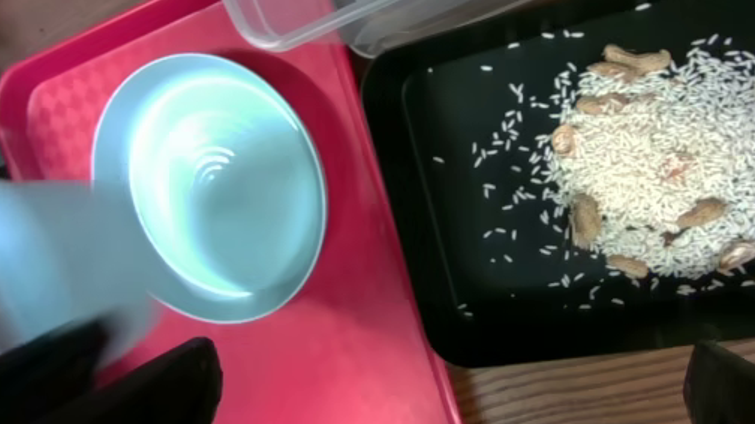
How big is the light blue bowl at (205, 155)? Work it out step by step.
Physical span ≈ 18.3 cm
Edges: (151, 64), (278, 307)
Span in the image = √((278 − 151)² + (307 − 64)²) = 274 px
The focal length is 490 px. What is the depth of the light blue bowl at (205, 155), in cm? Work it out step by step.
Depth = focal length × physical span ÷ span in the image = 490 × 18.3 ÷ 274 = 32.7 cm
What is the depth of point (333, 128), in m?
0.316
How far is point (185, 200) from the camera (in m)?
0.350
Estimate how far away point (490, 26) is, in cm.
26.4
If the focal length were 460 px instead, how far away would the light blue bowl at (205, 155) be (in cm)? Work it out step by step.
Depth = focal length × physical span ÷ span in the image = 460 × 18.3 ÷ 274 = 30.7 cm
